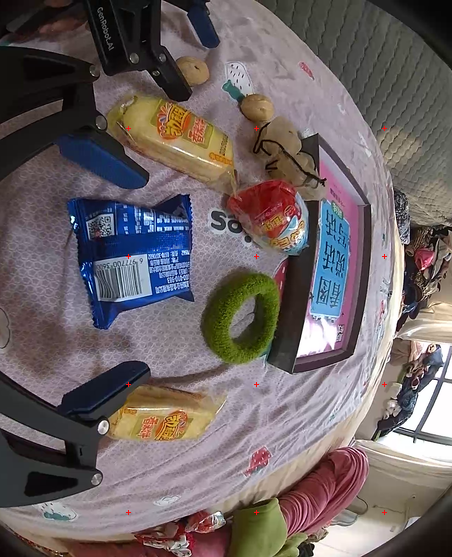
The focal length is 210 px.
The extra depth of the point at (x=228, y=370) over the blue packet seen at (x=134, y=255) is 7cm.
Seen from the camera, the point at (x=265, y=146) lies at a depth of 16cm.
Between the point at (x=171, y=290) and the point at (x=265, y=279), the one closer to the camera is the point at (x=171, y=290).
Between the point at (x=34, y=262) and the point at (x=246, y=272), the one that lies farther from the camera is the point at (x=246, y=272).
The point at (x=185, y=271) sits 12cm from the camera.
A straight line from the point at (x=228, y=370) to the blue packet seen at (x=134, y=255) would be 13cm long.
